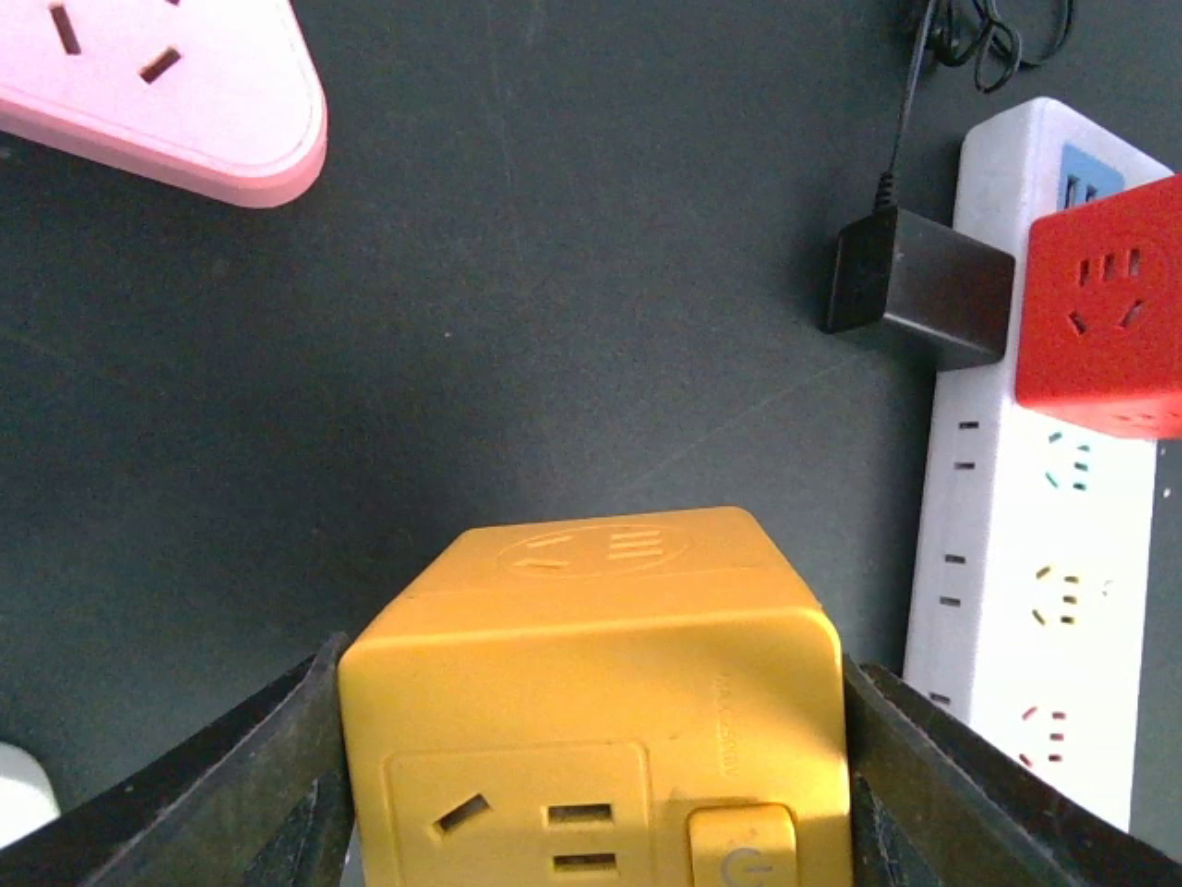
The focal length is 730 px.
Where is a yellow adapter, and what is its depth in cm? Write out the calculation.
Pixel: (588, 703)
Opposite edges: (342, 697), (841, 697)
Size in pixels = 841 - 342 = 499 px
Physical size ≈ 5.7 cm
Depth = focal length * physical size / size in pixels = 730 * 5.7 / 499 = 8.3 cm
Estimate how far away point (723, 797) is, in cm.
8.1
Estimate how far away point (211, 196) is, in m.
0.146
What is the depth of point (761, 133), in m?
0.215
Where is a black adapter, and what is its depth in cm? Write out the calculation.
Pixel: (926, 291)
Opposite edges: (836, 260), (1008, 317)
Size in pixels = sqrt((1008 - 836)^2 + (317 - 260)^2) = 181 px
Physical size ≈ 5.4 cm
Depth = focal length * physical size / size in pixels = 730 * 5.4 / 181 = 21.8 cm
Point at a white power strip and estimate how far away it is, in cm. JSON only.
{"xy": [1031, 558], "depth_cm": 21.5}
